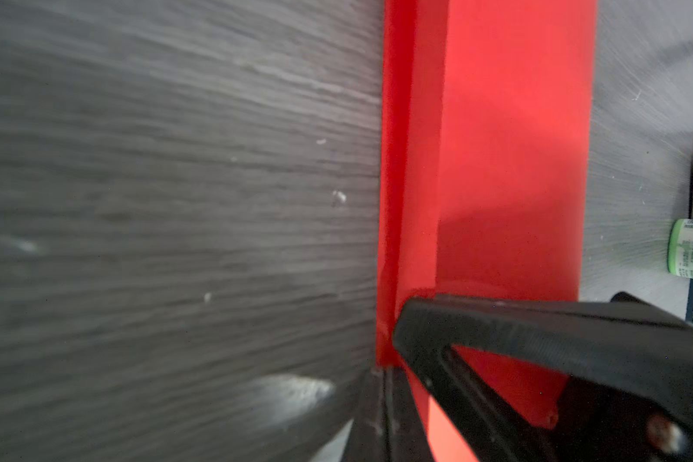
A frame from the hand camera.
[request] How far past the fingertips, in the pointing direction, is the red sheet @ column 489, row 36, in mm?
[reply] About 47 mm.
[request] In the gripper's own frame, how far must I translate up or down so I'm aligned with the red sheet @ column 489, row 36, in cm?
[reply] For the arm to point straight at the red sheet @ column 489, row 36, its up/down shift in the tool frame is 10 cm up.
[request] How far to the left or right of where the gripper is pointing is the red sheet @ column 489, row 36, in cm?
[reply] 4 cm to the right to line up with the red sheet @ column 489, row 36.
